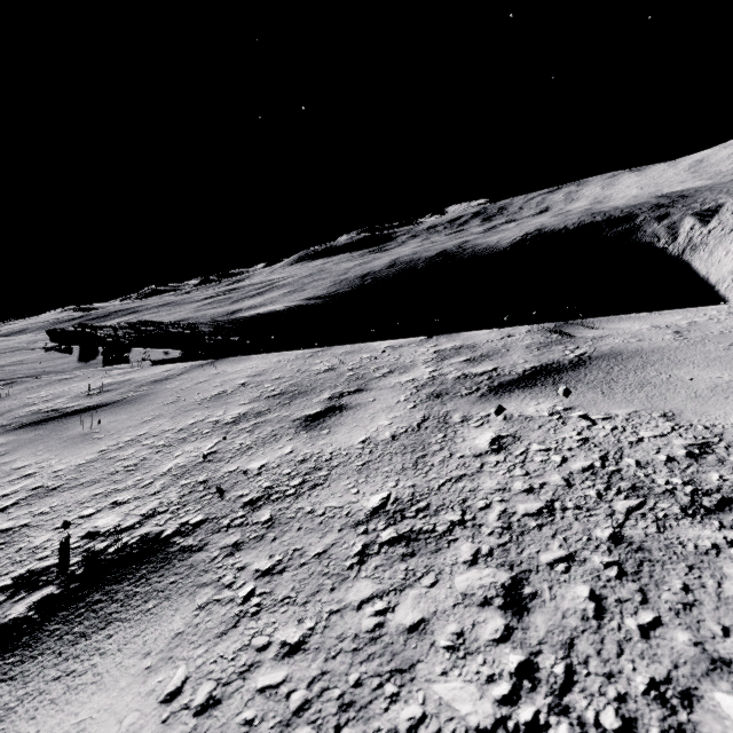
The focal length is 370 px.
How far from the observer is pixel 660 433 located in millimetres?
1338

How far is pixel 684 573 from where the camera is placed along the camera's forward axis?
2.57ft

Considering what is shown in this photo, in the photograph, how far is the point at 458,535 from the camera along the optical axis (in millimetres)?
1022

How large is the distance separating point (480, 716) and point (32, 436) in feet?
12.4

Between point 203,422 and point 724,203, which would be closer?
point 203,422

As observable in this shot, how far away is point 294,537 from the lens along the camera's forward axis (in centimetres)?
115

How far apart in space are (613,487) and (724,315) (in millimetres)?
2833

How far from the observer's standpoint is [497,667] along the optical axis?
2.20 ft

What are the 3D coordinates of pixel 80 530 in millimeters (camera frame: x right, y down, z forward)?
(-1128, 649, 1446)

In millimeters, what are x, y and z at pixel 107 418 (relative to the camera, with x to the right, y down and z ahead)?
(-2227, 447, 3146)

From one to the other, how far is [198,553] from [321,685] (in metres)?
0.64

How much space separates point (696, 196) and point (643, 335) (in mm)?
98502

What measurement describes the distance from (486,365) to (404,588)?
2.02m

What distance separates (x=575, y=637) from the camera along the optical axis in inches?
27.4

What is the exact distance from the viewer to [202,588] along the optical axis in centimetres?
101

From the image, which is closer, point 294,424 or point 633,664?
point 633,664

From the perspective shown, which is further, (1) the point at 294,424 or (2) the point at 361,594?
(1) the point at 294,424

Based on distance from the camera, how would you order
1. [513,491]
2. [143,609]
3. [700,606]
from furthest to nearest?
[513,491], [143,609], [700,606]

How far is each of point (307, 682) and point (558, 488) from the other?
0.86 meters

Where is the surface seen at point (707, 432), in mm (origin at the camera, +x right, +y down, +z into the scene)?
(1197, 231, 1287)

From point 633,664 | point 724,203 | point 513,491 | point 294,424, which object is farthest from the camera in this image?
point 724,203

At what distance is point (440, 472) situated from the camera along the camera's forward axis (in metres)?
1.36

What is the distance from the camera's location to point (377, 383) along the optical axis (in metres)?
2.78
